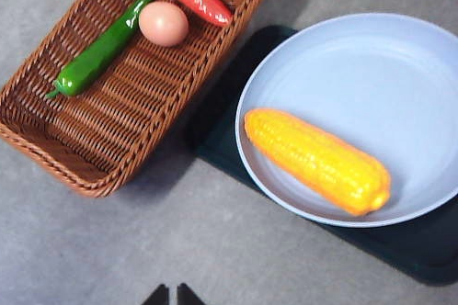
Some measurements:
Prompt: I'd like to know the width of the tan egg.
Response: About 5.3 centimeters

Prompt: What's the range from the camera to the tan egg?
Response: About 43.1 centimeters

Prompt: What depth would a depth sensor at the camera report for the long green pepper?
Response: About 45.8 centimeters

